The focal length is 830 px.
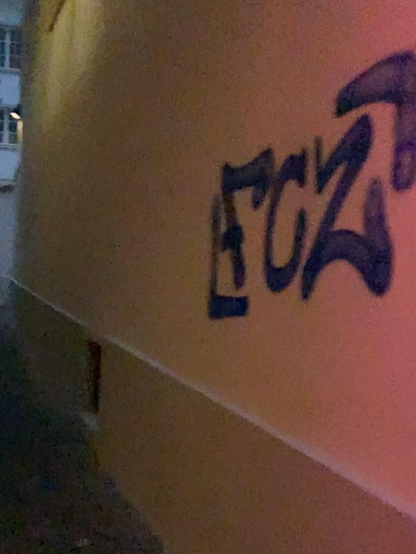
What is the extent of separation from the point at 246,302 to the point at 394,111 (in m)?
1.04

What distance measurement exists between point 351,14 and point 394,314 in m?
0.81

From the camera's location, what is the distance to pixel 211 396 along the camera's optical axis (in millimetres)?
3027

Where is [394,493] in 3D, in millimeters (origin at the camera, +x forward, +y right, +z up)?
(1843, 419, -487)

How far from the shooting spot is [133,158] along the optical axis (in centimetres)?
456

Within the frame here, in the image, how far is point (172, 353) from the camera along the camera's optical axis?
3638 millimetres

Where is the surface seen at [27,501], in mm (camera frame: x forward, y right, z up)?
(4147, -907, -1133)

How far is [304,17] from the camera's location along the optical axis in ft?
8.10

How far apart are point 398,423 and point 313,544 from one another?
20.2 inches

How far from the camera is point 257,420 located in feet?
8.57

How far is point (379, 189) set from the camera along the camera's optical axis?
199cm

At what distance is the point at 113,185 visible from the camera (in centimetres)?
496

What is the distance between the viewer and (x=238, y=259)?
2914mm

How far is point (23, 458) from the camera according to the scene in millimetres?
4873

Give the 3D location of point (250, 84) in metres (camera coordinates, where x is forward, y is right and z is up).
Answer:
(2.90, 0.15, 0.67)
